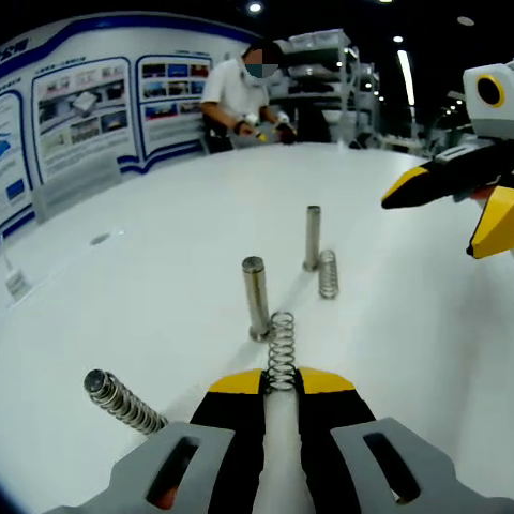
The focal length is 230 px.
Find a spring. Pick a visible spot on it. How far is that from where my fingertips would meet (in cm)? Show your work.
Where the fingertips would meet: at (281, 369), depth ≈ 11.6 cm
Spring: at (282, 338), depth ≈ 14.2 cm
Forward = object depth - fingertip depth = 14.2 - 11.6 = 2.6 cm
Right of the fingertips ≈ 0.1 cm
Down from the fingertips ≈ -0.9 cm
Distance = √(forward² + right² + down²) = √(2.6² + 0.1² + (-0.9)²) = 2.8 cm
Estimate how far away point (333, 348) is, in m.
0.135
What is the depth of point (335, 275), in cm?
18.7
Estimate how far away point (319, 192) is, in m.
0.409
